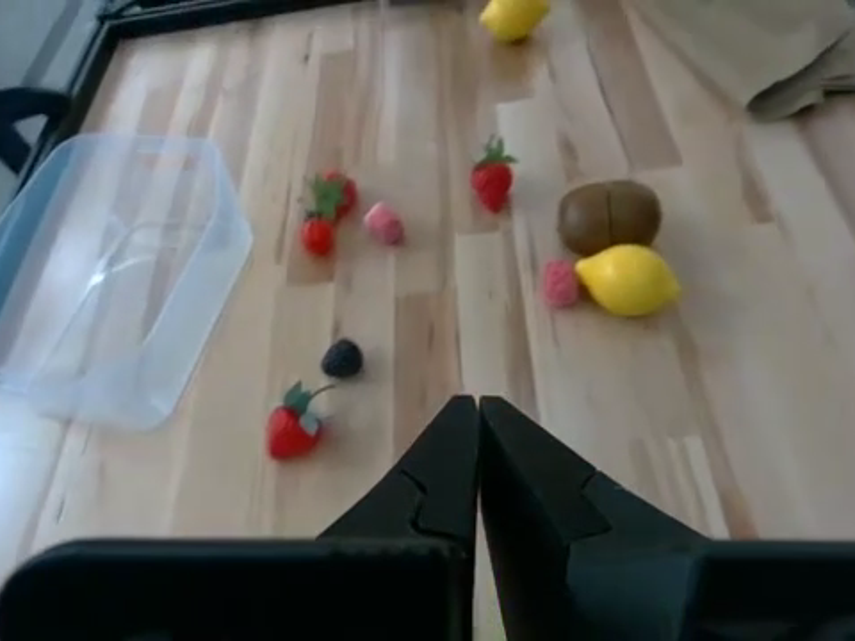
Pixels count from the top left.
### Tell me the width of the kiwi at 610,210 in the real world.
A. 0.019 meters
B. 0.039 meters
B

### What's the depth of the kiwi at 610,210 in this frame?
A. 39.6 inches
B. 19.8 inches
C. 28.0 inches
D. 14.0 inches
D

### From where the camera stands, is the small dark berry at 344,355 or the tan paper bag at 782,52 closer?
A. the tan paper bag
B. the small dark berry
B

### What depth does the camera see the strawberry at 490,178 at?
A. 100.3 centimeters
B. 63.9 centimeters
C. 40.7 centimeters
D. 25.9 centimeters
C

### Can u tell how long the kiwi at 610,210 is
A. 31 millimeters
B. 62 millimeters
B

